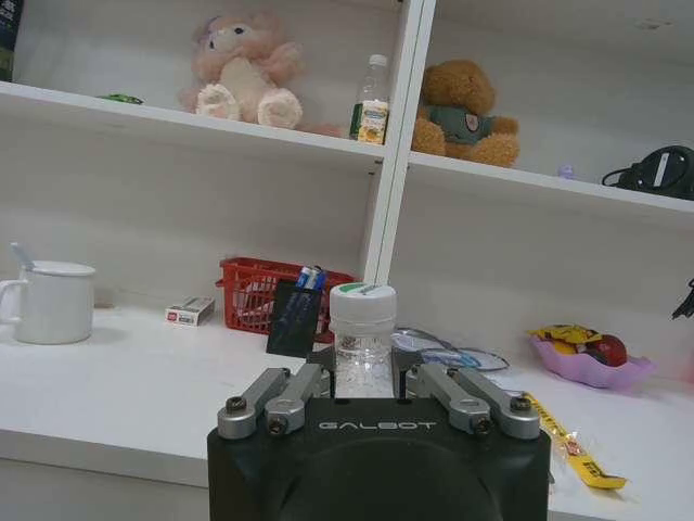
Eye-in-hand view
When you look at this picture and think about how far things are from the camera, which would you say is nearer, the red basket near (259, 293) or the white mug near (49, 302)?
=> the white mug
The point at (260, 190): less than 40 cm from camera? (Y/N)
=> N
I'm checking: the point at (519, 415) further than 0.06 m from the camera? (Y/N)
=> Y
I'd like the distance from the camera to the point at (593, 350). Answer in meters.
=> 0.835 m
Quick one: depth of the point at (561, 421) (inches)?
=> 22.6 in
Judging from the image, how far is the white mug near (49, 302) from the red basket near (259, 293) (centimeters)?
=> 30.9 cm
